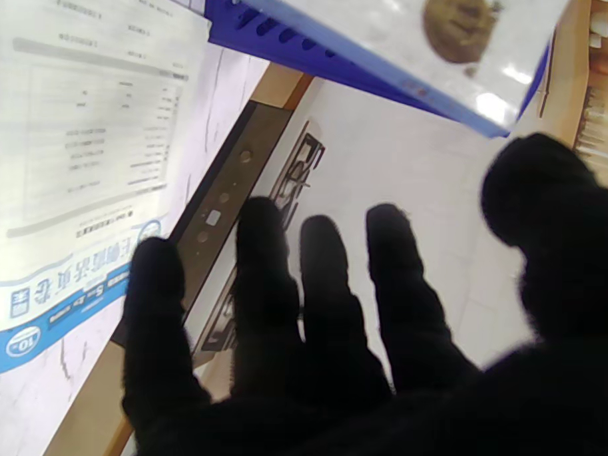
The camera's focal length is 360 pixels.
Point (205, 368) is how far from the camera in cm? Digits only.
56.1
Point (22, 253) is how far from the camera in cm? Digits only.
26.4
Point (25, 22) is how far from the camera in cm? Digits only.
20.5
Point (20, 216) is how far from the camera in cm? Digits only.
24.9
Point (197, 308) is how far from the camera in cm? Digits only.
57.6
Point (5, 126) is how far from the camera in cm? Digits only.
21.5
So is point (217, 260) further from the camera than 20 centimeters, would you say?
Yep.
